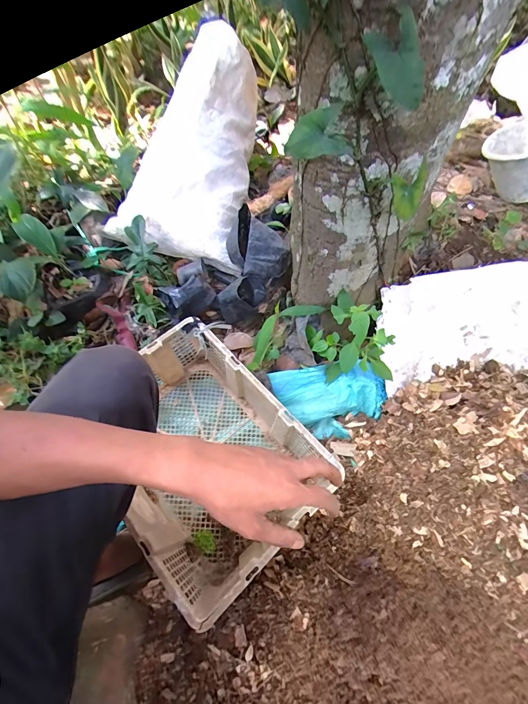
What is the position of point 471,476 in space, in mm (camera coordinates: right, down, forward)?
(374, 223, 579)

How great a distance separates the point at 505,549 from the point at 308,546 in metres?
0.34

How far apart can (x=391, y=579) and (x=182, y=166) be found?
43.06 inches

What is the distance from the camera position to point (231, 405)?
820 millimetres

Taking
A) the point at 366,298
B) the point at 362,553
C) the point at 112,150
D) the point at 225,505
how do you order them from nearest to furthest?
1. the point at 225,505
2. the point at 362,553
3. the point at 366,298
4. the point at 112,150

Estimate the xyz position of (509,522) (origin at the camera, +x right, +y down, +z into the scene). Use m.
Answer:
(0.394, 0.273, 0.514)

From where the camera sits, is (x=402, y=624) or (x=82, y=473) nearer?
(x=82, y=473)

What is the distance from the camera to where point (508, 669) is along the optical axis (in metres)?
0.49

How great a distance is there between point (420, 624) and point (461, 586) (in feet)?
0.30

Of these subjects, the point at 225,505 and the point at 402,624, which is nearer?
the point at 225,505

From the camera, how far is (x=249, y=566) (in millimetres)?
543

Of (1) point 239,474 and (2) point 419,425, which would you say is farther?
(2) point 419,425

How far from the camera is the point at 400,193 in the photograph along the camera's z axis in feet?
1.69

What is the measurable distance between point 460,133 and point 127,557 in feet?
5.58

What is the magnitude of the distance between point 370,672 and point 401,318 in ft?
2.26

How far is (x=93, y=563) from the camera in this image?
0.39m

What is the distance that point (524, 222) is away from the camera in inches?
38.39

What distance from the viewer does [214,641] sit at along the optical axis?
611 mm

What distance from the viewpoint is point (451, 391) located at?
2.509 ft

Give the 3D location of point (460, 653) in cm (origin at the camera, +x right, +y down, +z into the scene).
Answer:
(29.9, 45.7, 48.8)

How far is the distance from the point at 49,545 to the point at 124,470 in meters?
0.17

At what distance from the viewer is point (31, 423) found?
0.31m

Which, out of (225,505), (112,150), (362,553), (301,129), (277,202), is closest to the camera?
(225,505)
